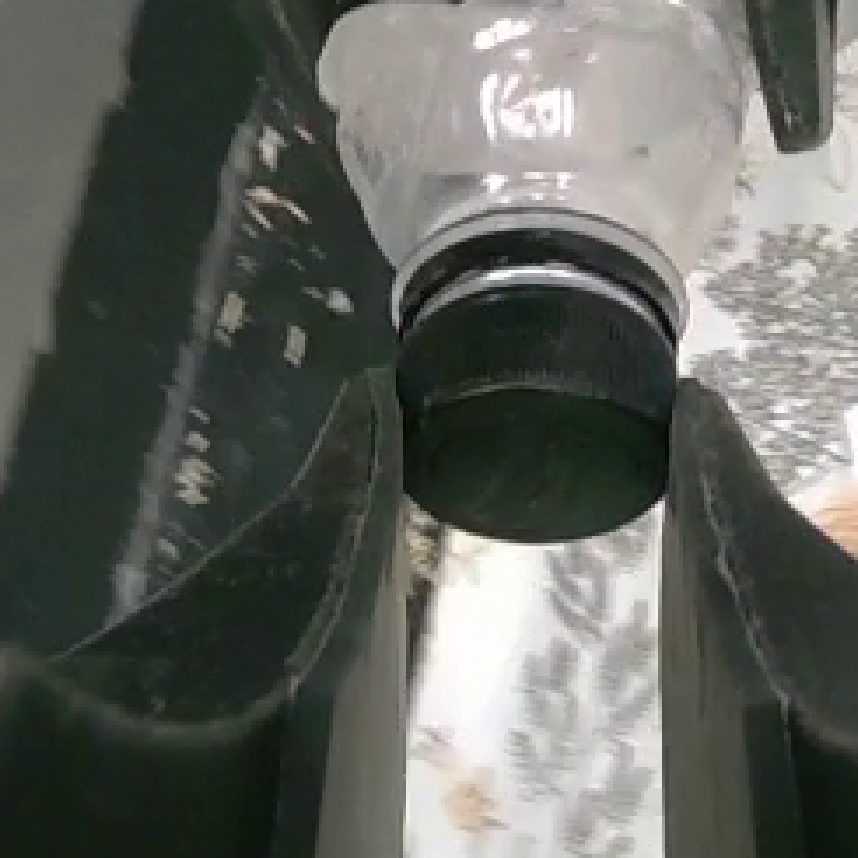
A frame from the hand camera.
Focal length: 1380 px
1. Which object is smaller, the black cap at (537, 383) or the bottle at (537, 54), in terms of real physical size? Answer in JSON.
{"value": "black cap"}
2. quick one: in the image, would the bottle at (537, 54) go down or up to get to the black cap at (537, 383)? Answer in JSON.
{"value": "down"}
